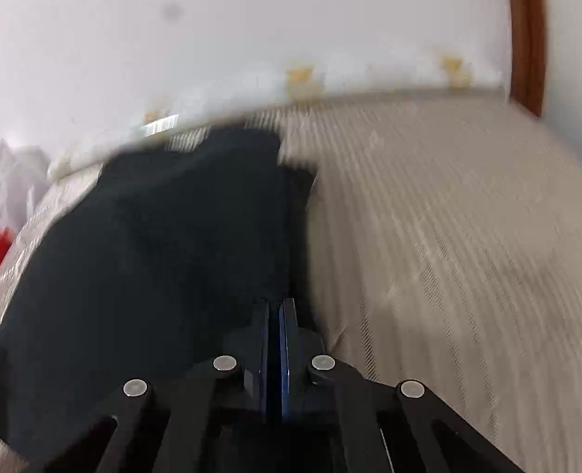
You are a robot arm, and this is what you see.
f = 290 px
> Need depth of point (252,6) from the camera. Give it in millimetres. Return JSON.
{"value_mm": 312}
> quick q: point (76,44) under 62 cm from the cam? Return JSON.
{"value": true}
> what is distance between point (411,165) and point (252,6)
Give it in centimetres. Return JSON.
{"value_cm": 31.4}
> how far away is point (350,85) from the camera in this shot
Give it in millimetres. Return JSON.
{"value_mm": 379}
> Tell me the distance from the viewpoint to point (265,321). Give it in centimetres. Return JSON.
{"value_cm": 10.7}
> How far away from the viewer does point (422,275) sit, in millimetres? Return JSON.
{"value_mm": 180}
